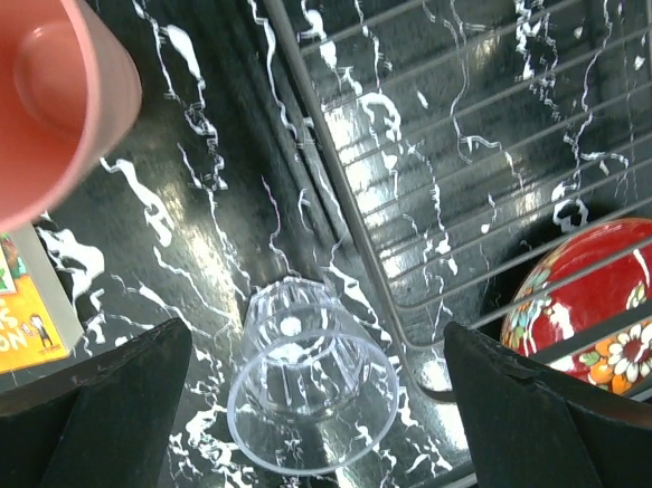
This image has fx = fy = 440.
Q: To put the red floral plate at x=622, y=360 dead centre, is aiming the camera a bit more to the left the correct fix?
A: no
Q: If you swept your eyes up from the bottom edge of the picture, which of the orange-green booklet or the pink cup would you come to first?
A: the orange-green booklet
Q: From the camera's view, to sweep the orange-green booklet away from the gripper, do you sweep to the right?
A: no
